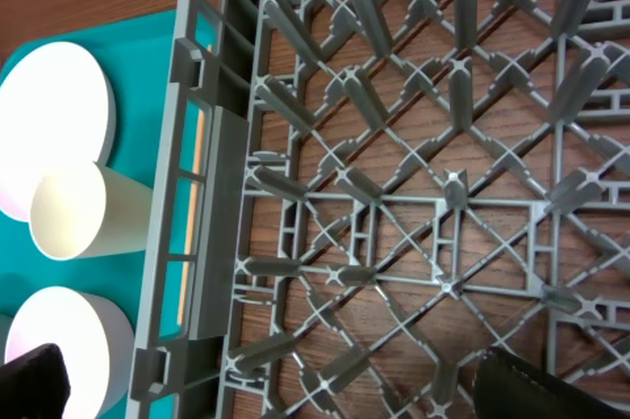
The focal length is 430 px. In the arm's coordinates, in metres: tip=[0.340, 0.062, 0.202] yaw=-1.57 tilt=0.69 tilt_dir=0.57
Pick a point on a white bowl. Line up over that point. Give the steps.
White bowl: pixel (66, 318)
Where the gripper would land: (392, 306)
Error right in the image ≈ -0.257 m
Error up in the image ≈ -0.020 m
Image right, in the arm's axes = (cos(yaw), sin(yaw)) = (cos(-1.57), sin(-1.57)) = (0.001, -1.000)
Image up, in the arm's axes = (-sin(yaw), cos(yaw)) = (1.000, 0.001)
Move = error right × image right + error up × image up = -0.257 × (0.001, -1.000) + (-0.020) × (1.000, 0.001) = (-0.020, 0.257) m
Goal = tip + move = (0.340, 0.062) + (-0.020, 0.257) = (0.320, 0.319) m
Length of the move = √((-0.020)² + 0.257²) = 0.258 m
Lined up before moving (within 0.02 m)? 0.258 ≥ 0.02, so no
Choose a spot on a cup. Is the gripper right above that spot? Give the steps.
Cup: pixel (90, 209)
Where the gripper would land: (392, 306)
Error right in the image ≈ -0.194 m
Error up in the image ≈ 0.063 m
Image right, in the arm's axes = (cos(yaw), sin(yaw)) = (cos(-1.57), sin(-1.57)) = (0.001, -1.000)
Image up, in the arm's axes = (-sin(yaw), cos(yaw)) = (1.000, 0.001)
Move = error right × image right + error up × image up = -0.194 × (0.001, -1.000) + 0.063 × (1.000, 0.001) = (0.063, 0.194) m
Goal = tip + move = (0.340, 0.062) + (0.063, 0.194) = (0.403, 0.256) m
Length of the move = √(0.063² + 0.194²) = 0.204 m
Lined up (within 0.02 m)? 0.204 ≥ 0.02, so no
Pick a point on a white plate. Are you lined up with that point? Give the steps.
White plate: pixel (51, 114)
Where the gripper would land: (392, 306)
Error right in the image ≈ -0.347 m
Error up in the image ≈ 0.183 m
Image right, in the arm's axes = (cos(yaw), sin(yaw)) = (cos(-1.57), sin(-1.57)) = (0.001, -1.000)
Image up, in the arm's axes = (-sin(yaw), cos(yaw)) = (1.000, 0.001)
Move = error right × image right + error up × image up = -0.347 × (0.001, -1.000) + 0.183 × (1.000, 0.001) = (0.183, 0.347) m
Goal = tip + move = (0.340, 0.062) + (0.183, 0.347) = (0.523, 0.409) m
Length of the move = √(0.183² + 0.347²) = 0.392 m
Lined up (within 0.02 m)? 0.392 ≥ 0.02, so no
